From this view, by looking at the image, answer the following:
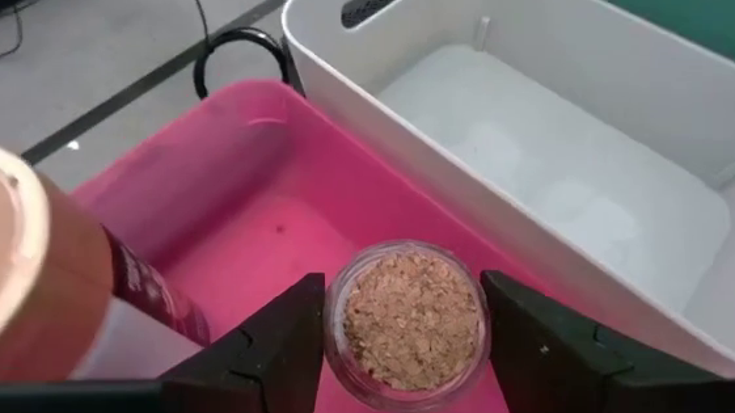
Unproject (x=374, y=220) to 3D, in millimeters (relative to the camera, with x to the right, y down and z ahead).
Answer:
(3, 6, 177)

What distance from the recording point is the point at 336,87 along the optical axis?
0.144 meters

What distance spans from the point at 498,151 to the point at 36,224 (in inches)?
7.43

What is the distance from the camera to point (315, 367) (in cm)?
8.9

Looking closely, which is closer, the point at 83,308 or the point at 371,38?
the point at 83,308

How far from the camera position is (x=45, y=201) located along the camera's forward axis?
0.075 meters

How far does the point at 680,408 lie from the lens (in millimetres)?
47

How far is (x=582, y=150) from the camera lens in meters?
0.213

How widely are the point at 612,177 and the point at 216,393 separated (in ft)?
0.695

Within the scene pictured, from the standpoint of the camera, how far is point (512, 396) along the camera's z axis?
87 mm

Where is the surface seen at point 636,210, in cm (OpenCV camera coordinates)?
(12.4, 0.2, 19.7)

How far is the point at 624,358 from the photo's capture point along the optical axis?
0.062m

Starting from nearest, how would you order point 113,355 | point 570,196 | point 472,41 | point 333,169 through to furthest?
point 113,355
point 333,169
point 570,196
point 472,41

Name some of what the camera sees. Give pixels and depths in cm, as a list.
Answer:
- pink bin [265,196]: 19.9 cm

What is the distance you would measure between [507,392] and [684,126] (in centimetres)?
18.1

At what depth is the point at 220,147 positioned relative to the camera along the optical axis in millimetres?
178

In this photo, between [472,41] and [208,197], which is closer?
[208,197]

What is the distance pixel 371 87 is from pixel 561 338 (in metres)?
0.184
